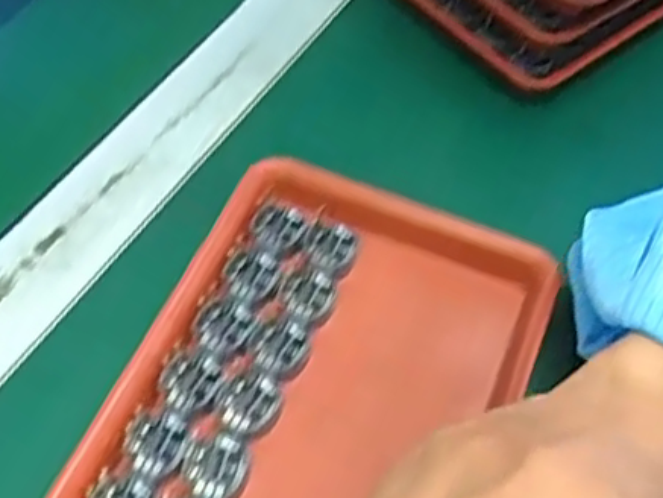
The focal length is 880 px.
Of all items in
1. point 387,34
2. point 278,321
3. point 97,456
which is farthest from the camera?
point 387,34

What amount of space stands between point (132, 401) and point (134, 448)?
0.062 ft

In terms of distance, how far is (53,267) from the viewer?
406 mm

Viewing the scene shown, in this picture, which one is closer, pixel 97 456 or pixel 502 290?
pixel 97 456

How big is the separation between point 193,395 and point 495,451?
16.5 centimetres

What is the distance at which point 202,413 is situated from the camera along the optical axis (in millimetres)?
367

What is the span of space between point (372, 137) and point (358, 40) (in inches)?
2.48

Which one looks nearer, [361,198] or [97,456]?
[97,456]

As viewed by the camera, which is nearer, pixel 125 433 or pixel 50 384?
pixel 125 433

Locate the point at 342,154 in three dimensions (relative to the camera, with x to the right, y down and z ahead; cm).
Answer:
(0.7, -6.2, 57.3)

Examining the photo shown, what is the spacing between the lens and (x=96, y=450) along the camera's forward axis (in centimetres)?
34.8

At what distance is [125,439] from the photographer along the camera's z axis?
1.167 ft

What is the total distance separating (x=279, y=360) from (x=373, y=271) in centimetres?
6.8

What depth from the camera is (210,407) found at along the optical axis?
0.37 m

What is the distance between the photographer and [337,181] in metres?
0.43

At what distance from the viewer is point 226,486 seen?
1.147 feet

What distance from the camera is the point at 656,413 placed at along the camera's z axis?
27.7 cm

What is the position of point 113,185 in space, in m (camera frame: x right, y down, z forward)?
(-0.110, -0.032, 0.444)

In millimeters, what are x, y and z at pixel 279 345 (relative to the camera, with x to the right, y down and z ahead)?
(-23, 42, 387)

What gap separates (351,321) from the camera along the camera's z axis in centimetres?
40.2

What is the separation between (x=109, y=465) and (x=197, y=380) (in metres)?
0.05

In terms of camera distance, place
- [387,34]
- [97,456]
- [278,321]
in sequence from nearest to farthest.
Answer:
[97,456] → [278,321] → [387,34]
